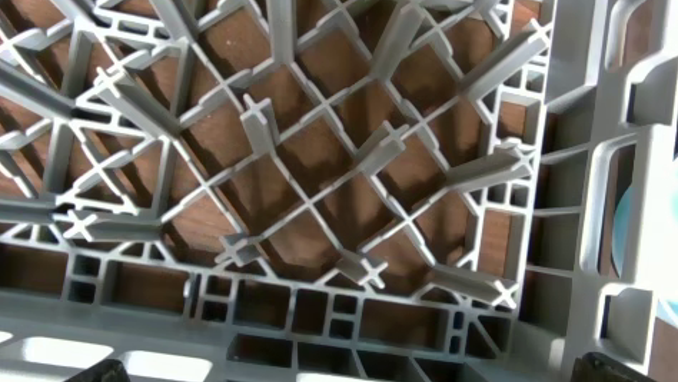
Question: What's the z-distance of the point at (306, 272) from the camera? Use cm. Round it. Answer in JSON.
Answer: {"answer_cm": 26}

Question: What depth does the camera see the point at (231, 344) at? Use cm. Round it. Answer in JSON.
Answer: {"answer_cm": 22}

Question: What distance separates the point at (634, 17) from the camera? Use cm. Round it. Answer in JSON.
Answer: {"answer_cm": 23}

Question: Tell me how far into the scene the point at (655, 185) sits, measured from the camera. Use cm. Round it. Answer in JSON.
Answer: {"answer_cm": 18}

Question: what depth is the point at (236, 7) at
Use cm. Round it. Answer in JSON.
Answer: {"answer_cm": 27}

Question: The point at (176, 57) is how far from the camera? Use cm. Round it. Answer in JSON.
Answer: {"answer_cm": 26}

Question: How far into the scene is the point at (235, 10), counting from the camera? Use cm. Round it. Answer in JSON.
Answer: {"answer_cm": 27}

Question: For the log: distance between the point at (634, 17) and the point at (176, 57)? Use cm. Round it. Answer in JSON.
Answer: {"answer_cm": 24}

